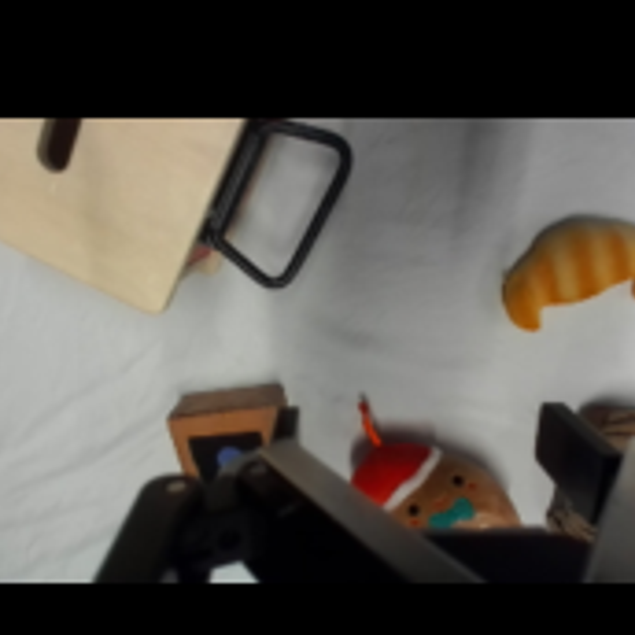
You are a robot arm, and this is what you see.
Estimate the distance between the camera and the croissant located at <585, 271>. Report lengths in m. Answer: It's about 0.308 metres away.
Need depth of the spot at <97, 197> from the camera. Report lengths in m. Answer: Around 0.235 metres.
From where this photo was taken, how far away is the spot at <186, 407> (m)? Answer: Estimated at 0.357 metres.
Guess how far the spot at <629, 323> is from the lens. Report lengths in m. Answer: It's 0.335 metres away.
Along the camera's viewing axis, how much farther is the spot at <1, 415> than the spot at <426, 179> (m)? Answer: Roughly 0.082 metres farther from the camera.
